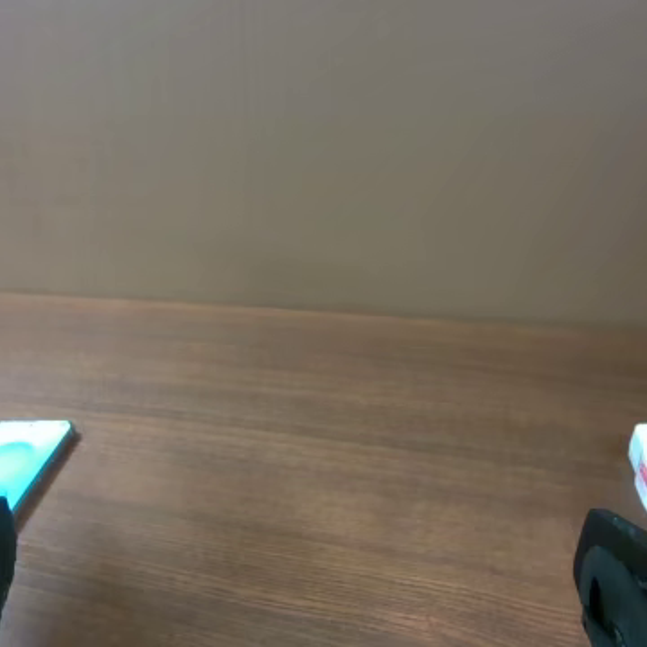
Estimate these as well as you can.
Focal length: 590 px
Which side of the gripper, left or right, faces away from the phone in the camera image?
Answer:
right
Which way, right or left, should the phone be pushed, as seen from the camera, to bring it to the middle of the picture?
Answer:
right
